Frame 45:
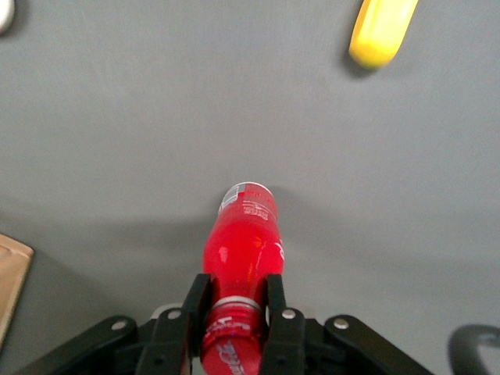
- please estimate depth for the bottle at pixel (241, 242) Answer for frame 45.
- 0.157 m
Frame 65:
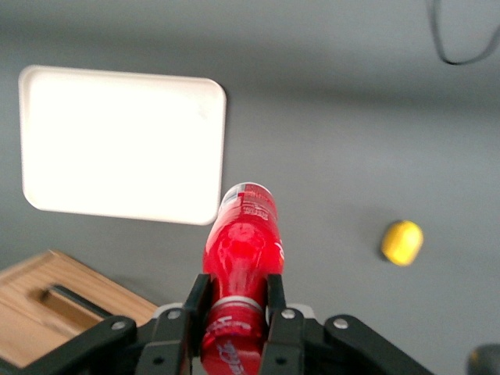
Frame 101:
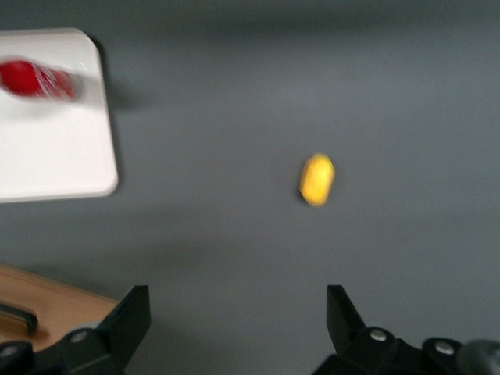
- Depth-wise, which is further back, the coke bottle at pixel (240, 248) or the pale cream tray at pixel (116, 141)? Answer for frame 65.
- the pale cream tray
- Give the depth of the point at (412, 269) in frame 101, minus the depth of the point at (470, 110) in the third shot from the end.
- 0.303 m
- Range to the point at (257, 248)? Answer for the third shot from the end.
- 0.155 m
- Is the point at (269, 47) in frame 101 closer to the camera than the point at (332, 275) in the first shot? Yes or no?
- no
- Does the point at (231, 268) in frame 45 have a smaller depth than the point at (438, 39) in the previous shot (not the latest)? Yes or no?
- yes
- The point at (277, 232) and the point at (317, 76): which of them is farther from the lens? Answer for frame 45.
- the point at (317, 76)
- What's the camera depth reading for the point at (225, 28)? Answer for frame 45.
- 0.286 m
